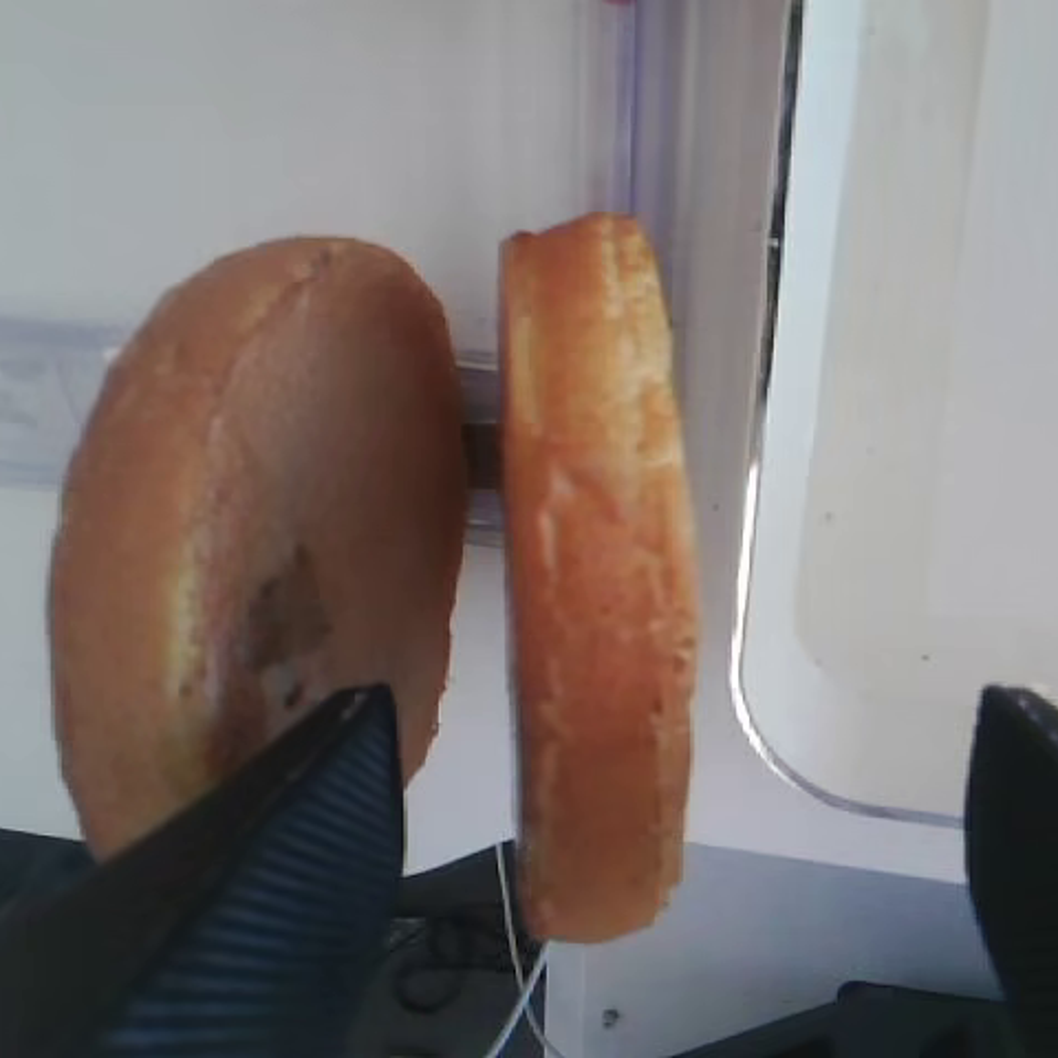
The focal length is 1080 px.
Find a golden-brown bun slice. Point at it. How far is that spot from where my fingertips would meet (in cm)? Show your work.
Where the fingertips would meet: at (684, 729), depth ≈ 12.1 cm
Golden-brown bun slice: at (600, 563), depth ≈ 10.6 cm
Forward = object depth − fingertip depth = 10.6 − 12.1 = -1.5 cm
Right of the fingertips ≈ -0.8 cm
Down from the fingertips ≈ -2.0 cm
Distance = √(forward² + right² + down²) = √((-1.5)² + (-0.8)² + (-2.0)²) = 2.6 cm
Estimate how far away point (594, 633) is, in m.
0.106
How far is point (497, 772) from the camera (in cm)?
23.8
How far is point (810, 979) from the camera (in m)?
0.527
